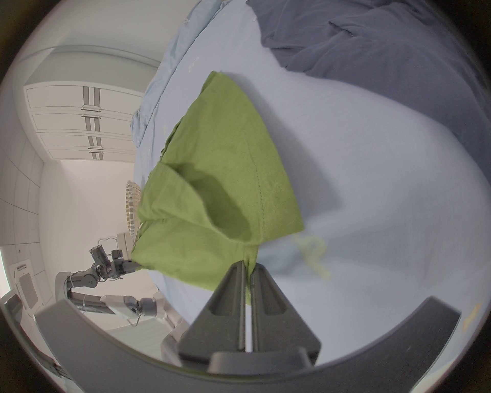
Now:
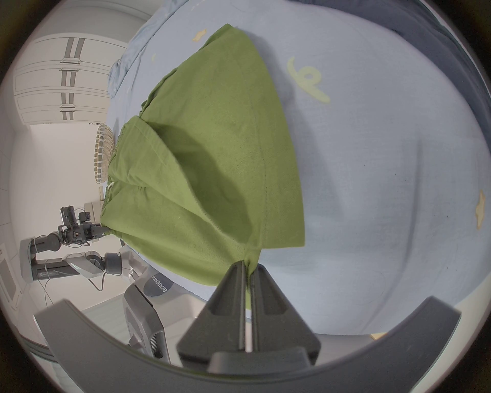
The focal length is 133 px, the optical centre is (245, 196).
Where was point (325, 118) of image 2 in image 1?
[319, 295]
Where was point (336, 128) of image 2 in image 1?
[327, 304]
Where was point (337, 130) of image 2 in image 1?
[327, 305]
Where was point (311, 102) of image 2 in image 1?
[309, 279]
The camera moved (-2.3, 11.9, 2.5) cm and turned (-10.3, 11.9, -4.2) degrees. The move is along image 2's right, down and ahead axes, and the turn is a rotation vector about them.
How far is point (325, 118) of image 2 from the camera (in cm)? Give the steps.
Same point in image 1: (319, 295)
Lens distortion: too large to triangulate
Depth by eye: about 7.7 cm
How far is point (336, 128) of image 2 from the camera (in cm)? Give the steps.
Same point in image 1: (327, 304)
Lens distortion: too large to triangulate
Depth by eye: about 7.5 cm
